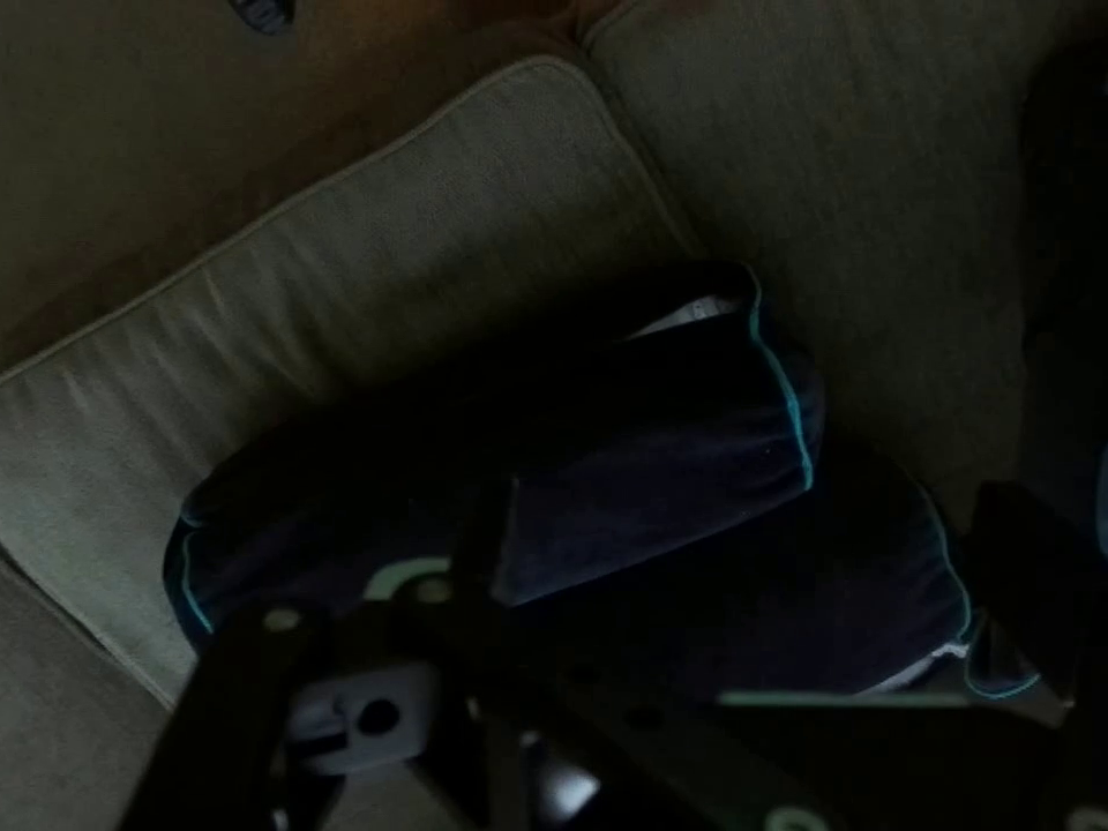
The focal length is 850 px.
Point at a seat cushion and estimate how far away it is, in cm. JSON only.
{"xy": [506, 209], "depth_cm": 57.2}
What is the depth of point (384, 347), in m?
0.604
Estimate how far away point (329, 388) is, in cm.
61.3
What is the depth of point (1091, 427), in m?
0.430
